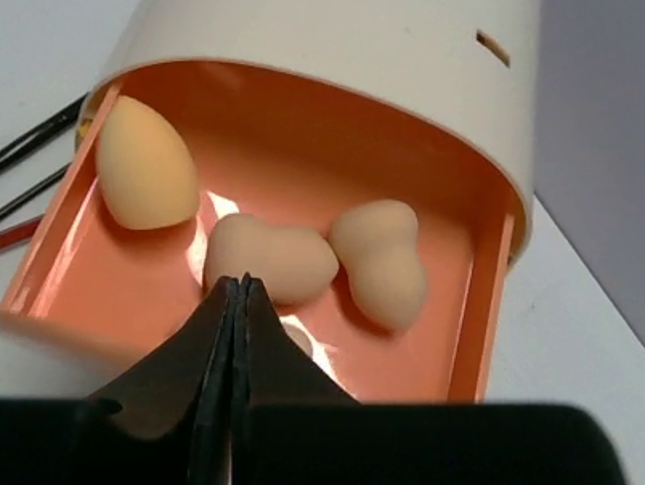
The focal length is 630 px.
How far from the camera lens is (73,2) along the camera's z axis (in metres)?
0.516

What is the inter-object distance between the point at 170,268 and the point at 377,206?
9.3 cm

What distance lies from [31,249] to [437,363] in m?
0.179

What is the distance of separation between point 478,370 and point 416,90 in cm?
11.5

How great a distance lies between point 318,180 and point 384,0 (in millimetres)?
86

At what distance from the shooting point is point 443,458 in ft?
0.109

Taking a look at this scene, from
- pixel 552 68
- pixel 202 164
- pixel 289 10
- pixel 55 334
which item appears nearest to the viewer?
pixel 55 334

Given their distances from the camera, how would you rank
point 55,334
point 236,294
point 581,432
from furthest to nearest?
point 55,334
point 236,294
point 581,432

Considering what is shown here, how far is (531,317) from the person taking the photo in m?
0.511

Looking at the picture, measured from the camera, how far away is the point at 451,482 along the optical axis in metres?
0.033

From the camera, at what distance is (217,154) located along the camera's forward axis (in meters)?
0.293

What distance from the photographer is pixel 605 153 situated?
1.566ft

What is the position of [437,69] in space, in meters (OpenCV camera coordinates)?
(0.045, -0.068, 0.251)

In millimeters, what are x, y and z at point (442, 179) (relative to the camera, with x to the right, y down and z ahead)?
(58, -31, 314)

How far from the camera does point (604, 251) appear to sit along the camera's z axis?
51.9cm

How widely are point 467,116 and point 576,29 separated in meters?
0.256

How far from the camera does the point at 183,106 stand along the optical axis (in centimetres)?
29.6

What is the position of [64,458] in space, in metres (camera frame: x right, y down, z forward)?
(-0.013, 0.011, 0.032)

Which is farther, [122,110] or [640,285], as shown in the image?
[640,285]

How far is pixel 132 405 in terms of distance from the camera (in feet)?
0.245

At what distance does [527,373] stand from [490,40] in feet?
0.966

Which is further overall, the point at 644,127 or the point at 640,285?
the point at 640,285

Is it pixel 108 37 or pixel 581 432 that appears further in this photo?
pixel 108 37
